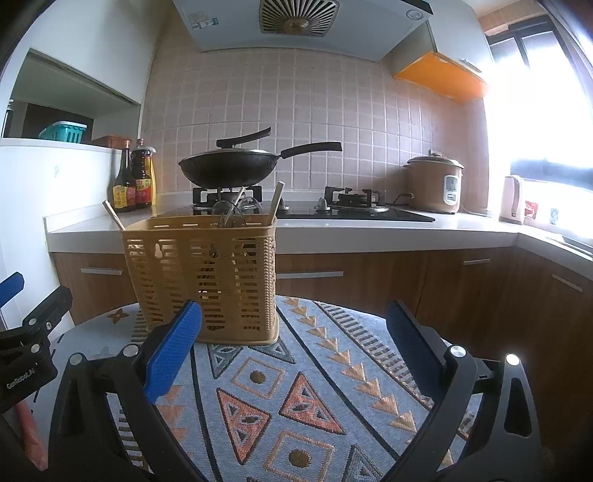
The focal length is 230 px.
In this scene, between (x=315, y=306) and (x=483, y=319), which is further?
(x=483, y=319)

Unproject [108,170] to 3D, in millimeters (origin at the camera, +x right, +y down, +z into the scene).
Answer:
(-698, -265, 604)

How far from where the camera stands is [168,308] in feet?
0.760

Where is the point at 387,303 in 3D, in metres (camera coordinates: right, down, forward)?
(0.214, 0.145, 0.489)

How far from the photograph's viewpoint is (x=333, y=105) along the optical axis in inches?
34.74

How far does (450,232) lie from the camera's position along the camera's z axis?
442 mm

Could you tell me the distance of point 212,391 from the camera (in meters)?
0.175

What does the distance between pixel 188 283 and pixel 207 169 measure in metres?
0.414

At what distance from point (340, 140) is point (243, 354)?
93.9 cm

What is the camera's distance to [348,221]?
18.75 inches

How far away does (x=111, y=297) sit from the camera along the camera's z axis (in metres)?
0.395

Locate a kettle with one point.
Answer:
[513, 200]

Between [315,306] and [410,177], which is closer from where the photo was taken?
[315,306]

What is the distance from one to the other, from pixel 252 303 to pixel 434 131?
4.136 feet

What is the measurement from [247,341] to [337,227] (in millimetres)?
251

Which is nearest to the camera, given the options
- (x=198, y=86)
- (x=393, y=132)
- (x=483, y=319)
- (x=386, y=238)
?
(x=386, y=238)

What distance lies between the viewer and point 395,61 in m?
0.791

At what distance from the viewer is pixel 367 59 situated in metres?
0.823
